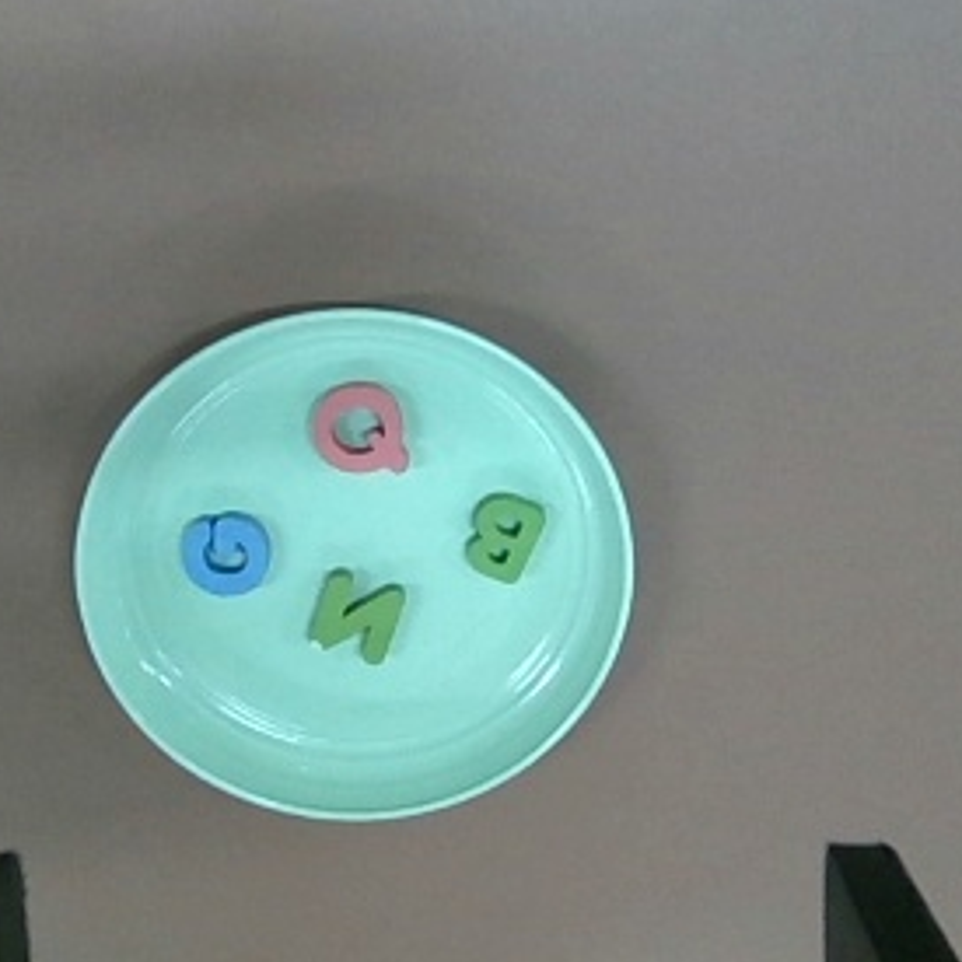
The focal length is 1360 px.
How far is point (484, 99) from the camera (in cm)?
46.6
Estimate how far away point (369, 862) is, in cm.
54.8
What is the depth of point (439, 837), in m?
0.546
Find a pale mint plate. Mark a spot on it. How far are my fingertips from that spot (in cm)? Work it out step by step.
Where the fingertips would meet: at (425, 872), depth ≈ 16.4 cm
Pale mint plate: at (355, 547), depth ≈ 50.6 cm
Forward = object depth − fingertip depth = 50.6 − 16.4 = 34.2 cm
Right of the fingertips ≈ -4.9 cm
Down from the fingertips ≈ 0.3 cm
Distance = √(forward² + right² + down²) = √(34.2² + (-4.9)² + 0.3²) = 34.6 cm
